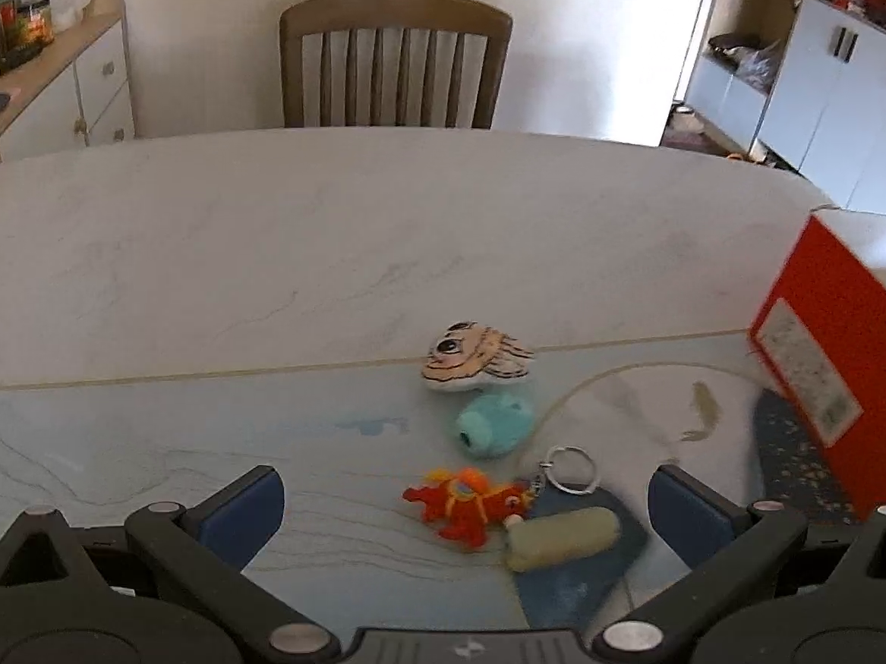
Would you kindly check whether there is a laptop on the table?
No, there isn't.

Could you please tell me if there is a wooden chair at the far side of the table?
Yes, there is.

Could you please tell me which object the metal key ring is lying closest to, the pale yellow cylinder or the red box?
The metal key ring is lying next to the pale yellow cylinder.

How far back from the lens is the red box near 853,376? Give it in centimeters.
28.1

